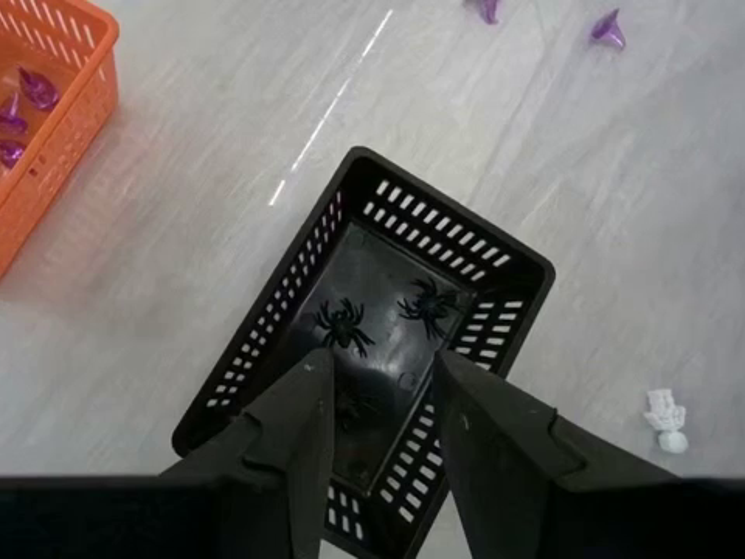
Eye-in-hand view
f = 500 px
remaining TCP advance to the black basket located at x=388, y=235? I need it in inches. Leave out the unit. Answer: 6.7
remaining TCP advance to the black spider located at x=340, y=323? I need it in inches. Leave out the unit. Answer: 5.8
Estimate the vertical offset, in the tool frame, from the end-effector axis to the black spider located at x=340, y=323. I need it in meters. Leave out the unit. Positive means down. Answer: 0.056
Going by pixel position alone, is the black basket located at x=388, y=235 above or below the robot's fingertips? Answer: Above.
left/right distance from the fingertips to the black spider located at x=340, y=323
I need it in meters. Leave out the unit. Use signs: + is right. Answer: -0.010
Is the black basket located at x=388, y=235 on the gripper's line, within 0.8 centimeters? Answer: No.
